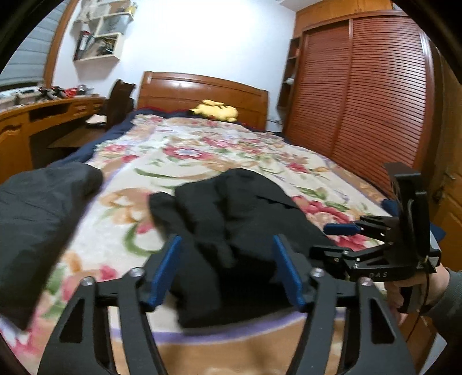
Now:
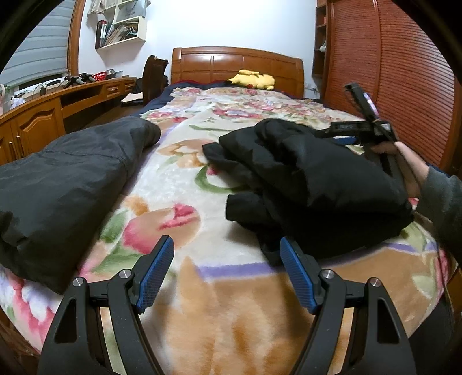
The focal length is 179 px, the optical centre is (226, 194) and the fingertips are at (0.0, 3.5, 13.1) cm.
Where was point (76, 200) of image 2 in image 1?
[24, 258]
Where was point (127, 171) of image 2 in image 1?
[66, 227]
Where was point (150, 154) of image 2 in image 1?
[91, 203]
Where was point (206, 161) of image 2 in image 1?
[140, 217]
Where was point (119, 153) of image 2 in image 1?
[59, 210]
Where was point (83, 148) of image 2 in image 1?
[33, 195]
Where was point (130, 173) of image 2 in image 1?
[69, 228]
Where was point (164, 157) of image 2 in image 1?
[103, 208]
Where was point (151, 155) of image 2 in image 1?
[92, 205]
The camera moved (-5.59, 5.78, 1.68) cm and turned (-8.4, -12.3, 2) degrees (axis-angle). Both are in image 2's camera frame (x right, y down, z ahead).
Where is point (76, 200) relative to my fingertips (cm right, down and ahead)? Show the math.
Match in image 1: (24, 258)
Lens distortion: too large to triangulate
Depth ≈ 12.2 cm
Right of the camera ≈ -13.8 cm
Down from the camera ≈ 0.6 cm
From the fingertips = (right, down, depth) - fingertips = (-13.8, 0.6, 12.2) - (0.0, 3.5, 13.1) = (-13.8, -2.9, -0.9) cm
Would the fingertips close on that exact spot? no
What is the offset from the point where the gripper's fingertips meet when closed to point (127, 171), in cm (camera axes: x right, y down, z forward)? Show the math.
Match in image 1: (66, 227)
Lens distortion: too large to triangulate
Depth ≈ 21.4 cm
Right of the camera ≈ -13.3 cm
Down from the camera ≈ -3.1 cm
From the fingertips = (right, down, depth) - fingertips = (-13.3, -3.1, 21.4) - (0.0, 3.5, 13.1) = (-13.3, -6.6, 8.3) cm
Would the fingertips close on that exact spot? no
